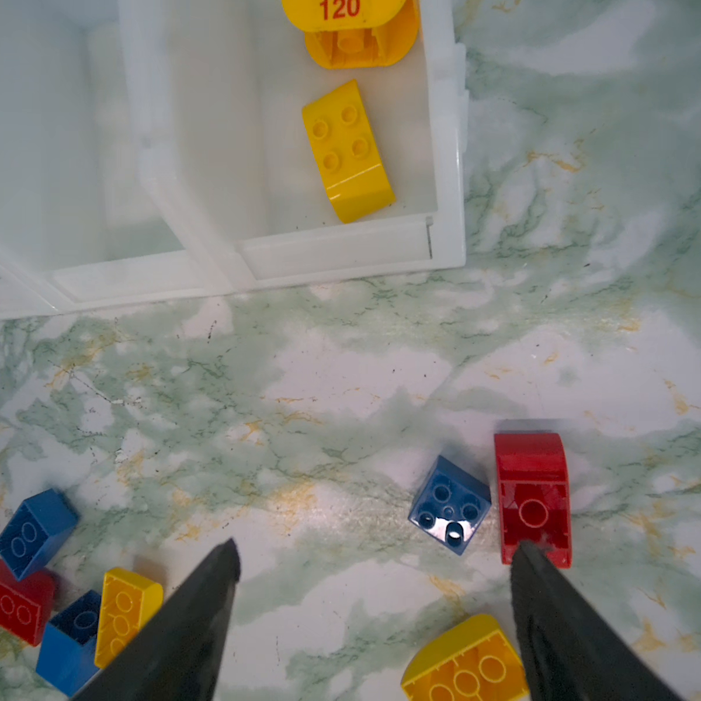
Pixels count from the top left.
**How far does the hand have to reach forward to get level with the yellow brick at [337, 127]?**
Something like 16 cm.

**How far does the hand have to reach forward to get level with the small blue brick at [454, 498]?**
Something like 8 cm.

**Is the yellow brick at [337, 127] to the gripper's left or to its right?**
Left, no doubt.

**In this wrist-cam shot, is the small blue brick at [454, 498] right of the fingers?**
Yes

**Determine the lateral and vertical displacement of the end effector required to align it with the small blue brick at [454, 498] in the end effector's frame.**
Go 4 cm right and 7 cm down.

